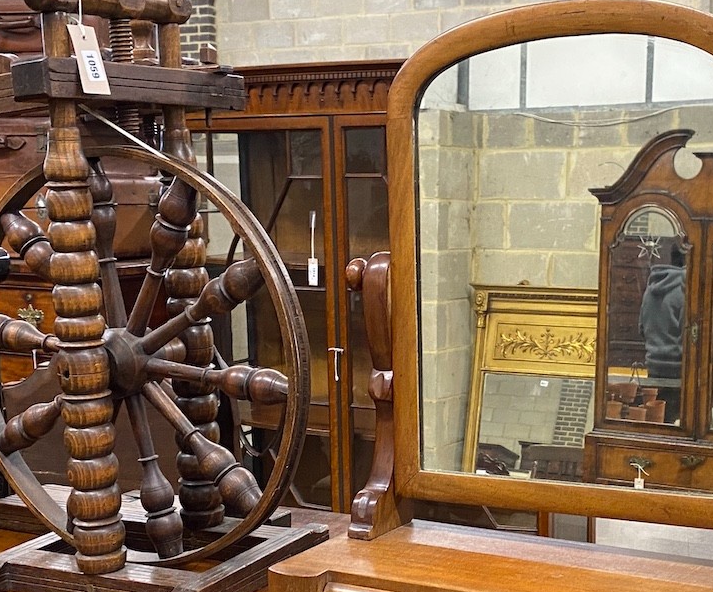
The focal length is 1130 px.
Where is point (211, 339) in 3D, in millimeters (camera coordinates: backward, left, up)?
(-1589, 203, -61)

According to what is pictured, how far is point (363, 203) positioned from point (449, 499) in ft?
9.57

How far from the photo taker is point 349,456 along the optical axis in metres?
4.36

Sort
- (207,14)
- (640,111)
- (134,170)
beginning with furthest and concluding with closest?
(207,14) > (134,170) > (640,111)

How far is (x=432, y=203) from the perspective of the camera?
1.38 m

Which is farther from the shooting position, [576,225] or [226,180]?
[226,180]

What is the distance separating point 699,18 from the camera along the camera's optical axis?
46.8 inches

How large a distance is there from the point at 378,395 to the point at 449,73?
404 millimetres

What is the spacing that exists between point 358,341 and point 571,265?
303cm

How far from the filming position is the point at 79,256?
139 cm

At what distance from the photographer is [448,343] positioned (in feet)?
4.46

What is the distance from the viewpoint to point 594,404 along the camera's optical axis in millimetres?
1328

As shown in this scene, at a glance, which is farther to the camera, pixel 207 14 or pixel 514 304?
pixel 207 14

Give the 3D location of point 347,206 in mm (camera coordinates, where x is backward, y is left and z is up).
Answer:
(-4253, 33, 335)

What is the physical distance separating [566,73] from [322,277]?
10.0 ft

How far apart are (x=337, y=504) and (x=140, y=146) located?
305 cm

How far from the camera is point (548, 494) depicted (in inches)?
51.8

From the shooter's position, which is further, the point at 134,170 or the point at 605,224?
the point at 134,170

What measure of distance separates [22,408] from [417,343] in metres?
2.06

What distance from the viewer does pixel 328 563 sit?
1281mm

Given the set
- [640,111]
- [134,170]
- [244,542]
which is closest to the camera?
[640,111]

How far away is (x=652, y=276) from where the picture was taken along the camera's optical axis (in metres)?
1.27

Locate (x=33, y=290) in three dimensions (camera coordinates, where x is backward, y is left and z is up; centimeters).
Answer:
(-388, 110, 2)
